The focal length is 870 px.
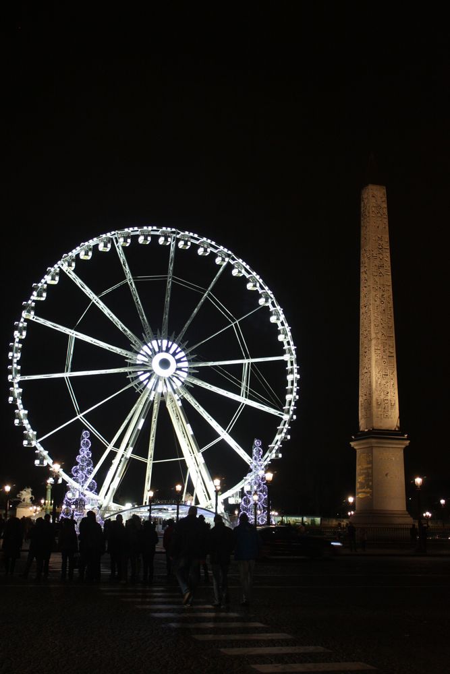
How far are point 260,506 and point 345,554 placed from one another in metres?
12.2

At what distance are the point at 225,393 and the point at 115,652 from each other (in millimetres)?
29591

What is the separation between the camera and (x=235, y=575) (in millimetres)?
21500

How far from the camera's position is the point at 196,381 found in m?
38.1

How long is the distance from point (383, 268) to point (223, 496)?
12880 millimetres

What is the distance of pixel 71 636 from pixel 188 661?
191 cm

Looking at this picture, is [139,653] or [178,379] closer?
[139,653]

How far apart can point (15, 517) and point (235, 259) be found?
73.1 feet

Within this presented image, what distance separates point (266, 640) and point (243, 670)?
189cm

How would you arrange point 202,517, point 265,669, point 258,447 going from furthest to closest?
point 258,447 → point 202,517 → point 265,669

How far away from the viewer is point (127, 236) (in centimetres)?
3969

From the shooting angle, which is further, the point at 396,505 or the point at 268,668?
the point at 396,505

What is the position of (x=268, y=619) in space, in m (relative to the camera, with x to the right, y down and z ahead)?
(0.58, 3.81, 11.77)

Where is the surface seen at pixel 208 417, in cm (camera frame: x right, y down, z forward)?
(-70, 350, 3797)

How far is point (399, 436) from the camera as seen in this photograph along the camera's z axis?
3875cm

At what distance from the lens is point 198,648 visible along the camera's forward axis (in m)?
9.16

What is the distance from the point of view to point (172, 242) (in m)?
40.3

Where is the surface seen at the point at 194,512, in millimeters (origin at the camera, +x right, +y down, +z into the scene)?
(-491, 2845, 14141)

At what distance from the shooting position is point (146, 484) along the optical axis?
132ft

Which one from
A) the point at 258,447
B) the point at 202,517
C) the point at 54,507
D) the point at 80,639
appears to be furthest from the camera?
the point at 258,447

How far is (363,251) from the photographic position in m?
40.5

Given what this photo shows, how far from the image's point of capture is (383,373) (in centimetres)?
3841
